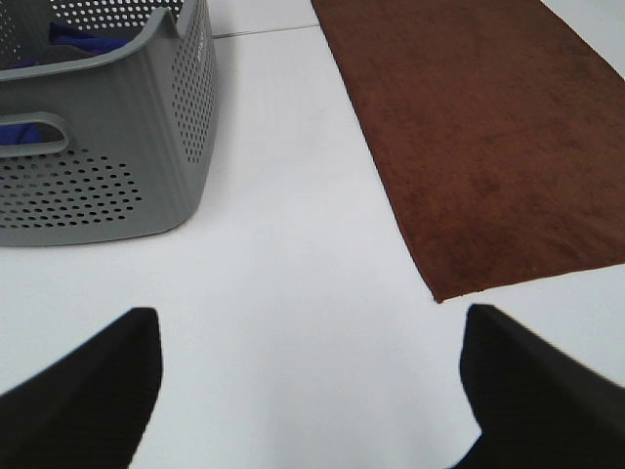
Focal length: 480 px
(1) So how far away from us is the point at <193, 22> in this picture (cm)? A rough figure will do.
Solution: The point at <193, 22> sits about 45 centimetres away.
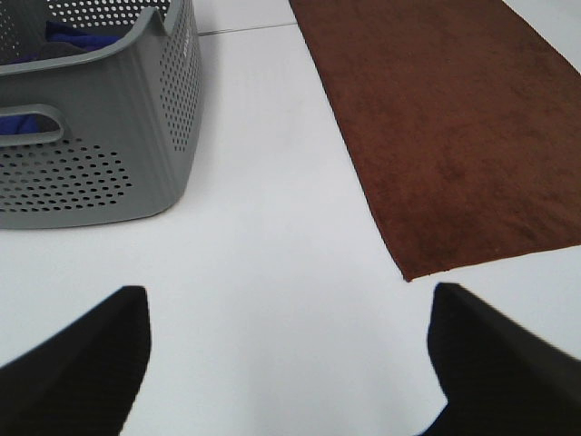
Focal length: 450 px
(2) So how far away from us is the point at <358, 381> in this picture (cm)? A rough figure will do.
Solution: The point at <358, 381> sits about 34 centimetres away.
